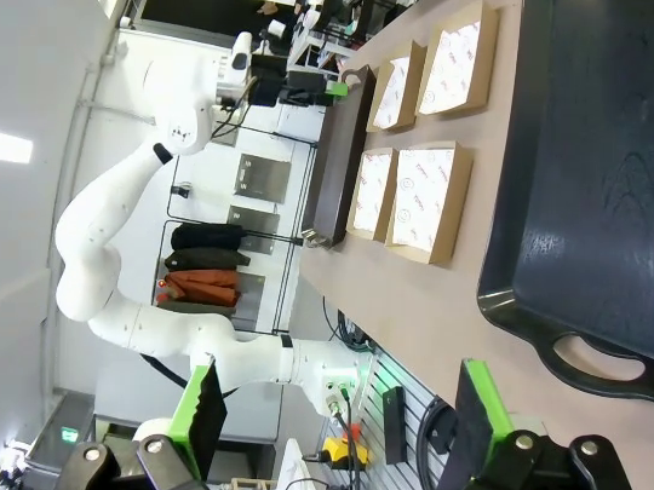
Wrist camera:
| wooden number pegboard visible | nope |
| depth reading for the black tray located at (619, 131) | 0.28 metres |
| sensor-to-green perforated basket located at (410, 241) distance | no green perforated basket in view |
